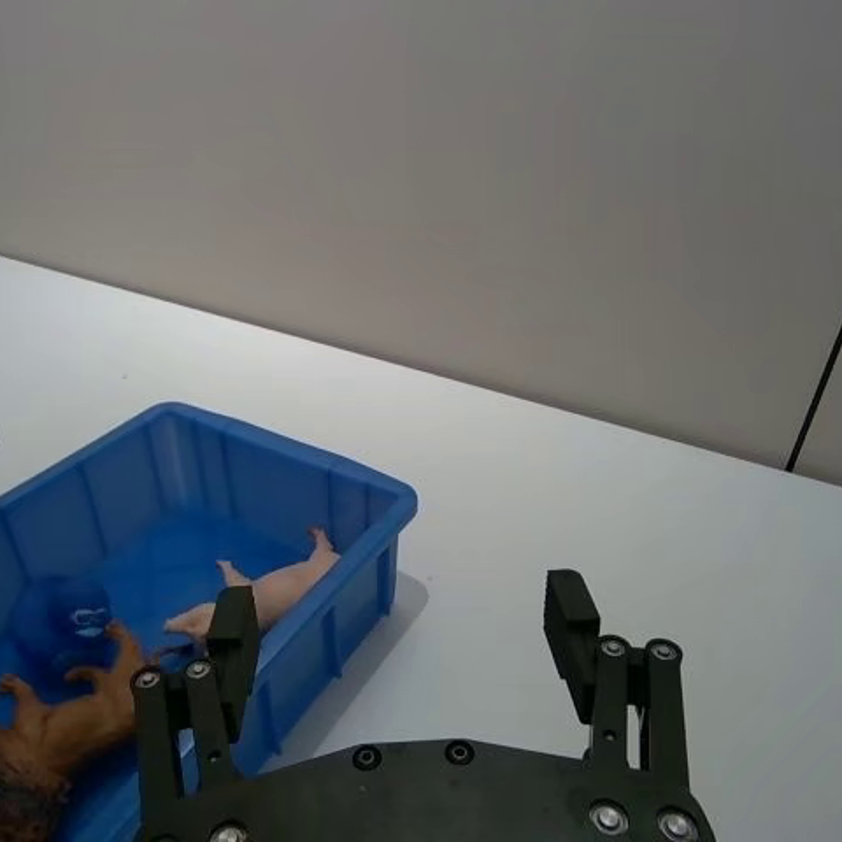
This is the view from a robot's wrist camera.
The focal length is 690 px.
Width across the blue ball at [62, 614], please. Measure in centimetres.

Roughly 4.5 cm.

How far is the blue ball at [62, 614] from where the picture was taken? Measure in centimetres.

Roughly 32.3 cm.

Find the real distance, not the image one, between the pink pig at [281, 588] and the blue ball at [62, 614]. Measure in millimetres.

Roughly 103 mm.

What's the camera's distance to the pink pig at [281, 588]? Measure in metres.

Roughly 0.344 m.

